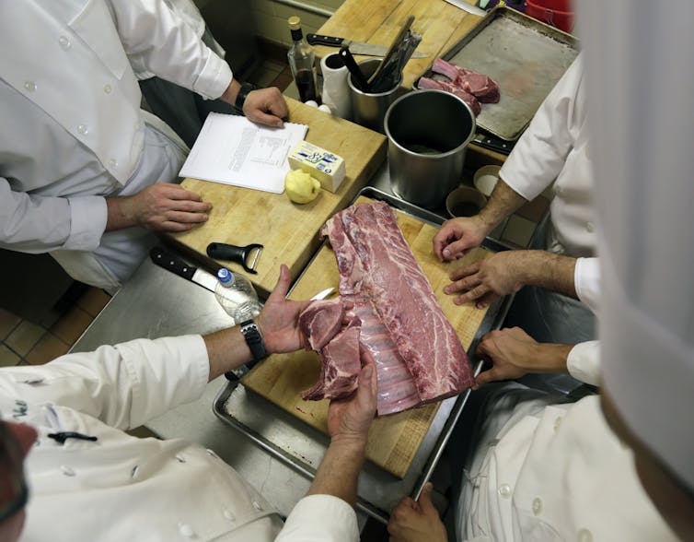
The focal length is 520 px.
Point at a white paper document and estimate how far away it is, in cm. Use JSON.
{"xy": [242, 152], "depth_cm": 125.4}
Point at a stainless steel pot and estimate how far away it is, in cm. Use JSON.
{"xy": [427, 145], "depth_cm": 122.8}
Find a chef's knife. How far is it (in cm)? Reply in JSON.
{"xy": [354, 46], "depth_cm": 131.0}
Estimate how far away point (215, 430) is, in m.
1.026
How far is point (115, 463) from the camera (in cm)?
75.0
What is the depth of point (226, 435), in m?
1.021
